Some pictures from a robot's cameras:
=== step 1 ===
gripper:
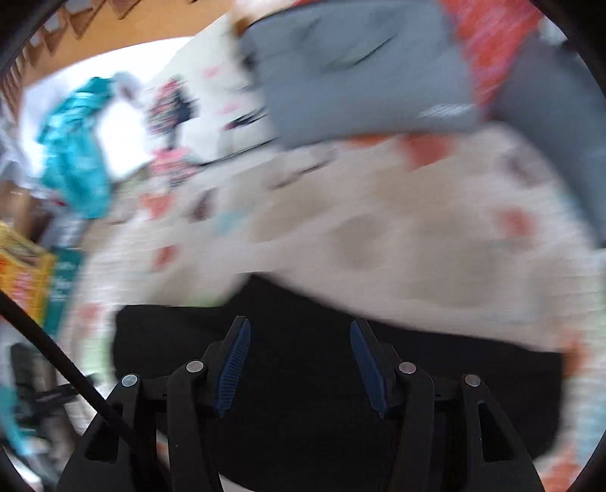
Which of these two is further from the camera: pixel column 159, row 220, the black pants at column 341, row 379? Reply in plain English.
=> Looks like pixel column 159, row 220.
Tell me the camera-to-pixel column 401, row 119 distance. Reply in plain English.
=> It's about 29.6 centimeters away.
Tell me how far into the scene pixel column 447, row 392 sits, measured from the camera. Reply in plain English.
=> Its depth is about 6.3 centimeters.
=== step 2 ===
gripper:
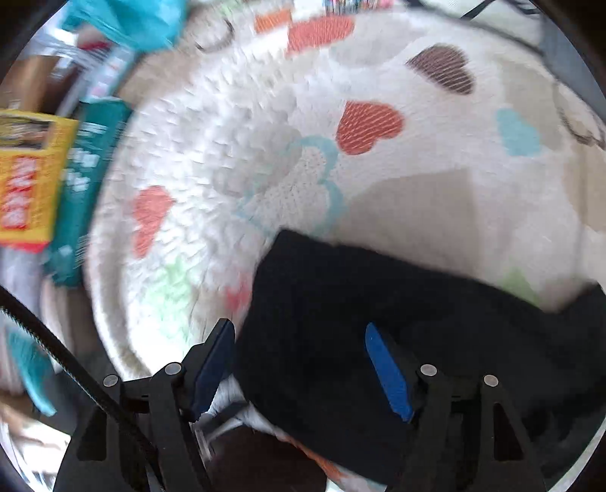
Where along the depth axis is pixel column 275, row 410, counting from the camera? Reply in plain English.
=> It's about 15.2 centimeters away.
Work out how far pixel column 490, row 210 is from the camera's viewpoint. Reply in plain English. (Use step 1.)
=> Roughly 20.6 centimeters from the viewpoint.
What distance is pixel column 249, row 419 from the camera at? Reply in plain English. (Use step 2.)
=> It's 18.0 centimeters away.
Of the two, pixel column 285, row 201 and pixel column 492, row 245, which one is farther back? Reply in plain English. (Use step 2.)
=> Pixel column 285, row 201 is farther.
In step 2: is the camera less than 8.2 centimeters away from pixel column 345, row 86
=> No
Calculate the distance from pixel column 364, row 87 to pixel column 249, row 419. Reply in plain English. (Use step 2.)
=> 33.0 centimeters
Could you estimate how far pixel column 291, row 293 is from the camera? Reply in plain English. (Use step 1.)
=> Roughly 22.8 centimeters.
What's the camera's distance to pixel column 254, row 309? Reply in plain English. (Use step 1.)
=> 23.1 centimeters.
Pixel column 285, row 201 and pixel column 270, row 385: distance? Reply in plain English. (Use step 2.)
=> Around 14.4 centimeters.
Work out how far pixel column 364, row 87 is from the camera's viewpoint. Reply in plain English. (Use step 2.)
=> Somewhere near 16.7 centimeters.
